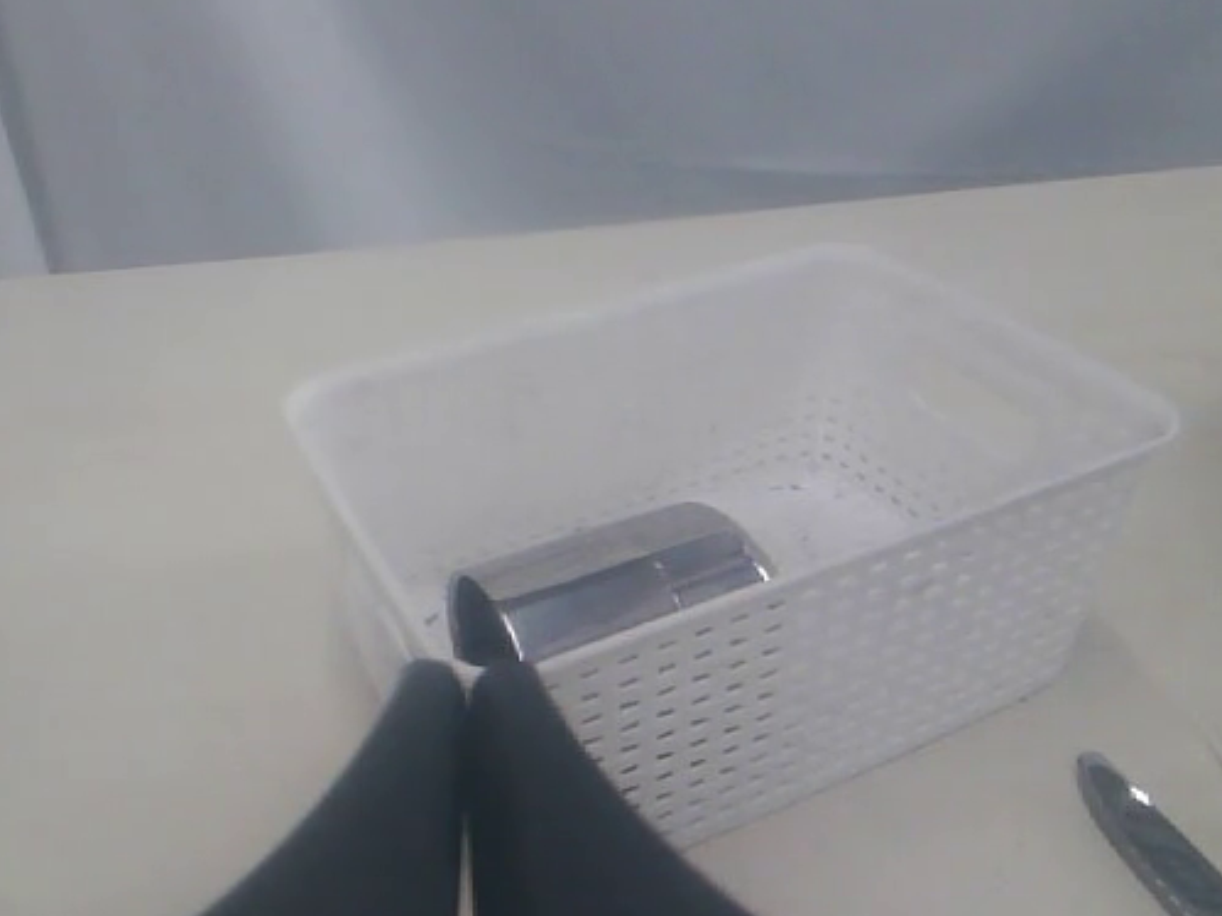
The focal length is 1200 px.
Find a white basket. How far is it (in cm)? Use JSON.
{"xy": [929, 466], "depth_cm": 41.5}
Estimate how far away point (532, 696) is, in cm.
10.5
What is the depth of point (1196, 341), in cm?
53.9
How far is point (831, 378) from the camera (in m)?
0.453
